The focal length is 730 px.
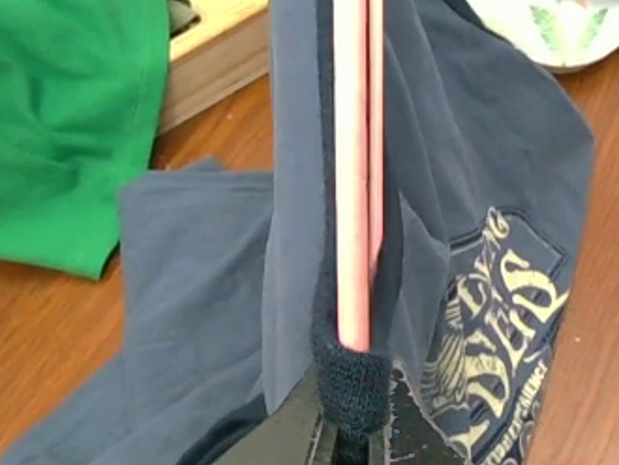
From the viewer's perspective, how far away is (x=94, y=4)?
46.9cm

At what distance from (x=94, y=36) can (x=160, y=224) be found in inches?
4.86

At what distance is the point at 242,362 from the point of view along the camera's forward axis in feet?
1.262

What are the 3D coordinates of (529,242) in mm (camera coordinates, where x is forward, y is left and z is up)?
(389, -121, -6)

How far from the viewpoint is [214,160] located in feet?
1.514

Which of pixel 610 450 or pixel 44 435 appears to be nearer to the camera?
pixel 610 450

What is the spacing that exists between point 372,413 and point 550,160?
1.098 feet

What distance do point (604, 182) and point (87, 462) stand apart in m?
0.326

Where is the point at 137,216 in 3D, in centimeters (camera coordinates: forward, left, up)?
(44.1, 9.8, 0.9)

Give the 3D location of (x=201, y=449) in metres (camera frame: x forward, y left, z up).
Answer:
(0.350, 0.050, -0.102)

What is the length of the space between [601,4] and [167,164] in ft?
1.034

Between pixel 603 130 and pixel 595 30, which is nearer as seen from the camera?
pixel 603 130

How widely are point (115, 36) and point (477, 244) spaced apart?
10.00 inches

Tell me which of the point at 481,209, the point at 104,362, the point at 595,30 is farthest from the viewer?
the point at 595,30

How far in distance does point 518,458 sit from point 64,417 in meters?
0.237

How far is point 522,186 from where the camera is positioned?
1.303 feet

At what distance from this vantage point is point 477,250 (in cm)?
37.5

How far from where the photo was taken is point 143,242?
43.3cm

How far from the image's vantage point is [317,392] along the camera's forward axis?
113 mm

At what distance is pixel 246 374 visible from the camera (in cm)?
37.8

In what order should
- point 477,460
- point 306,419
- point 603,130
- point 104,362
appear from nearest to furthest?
point 306,419 → point 477,460 → point 104,362 → point 603,130

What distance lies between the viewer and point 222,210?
1.436 feet
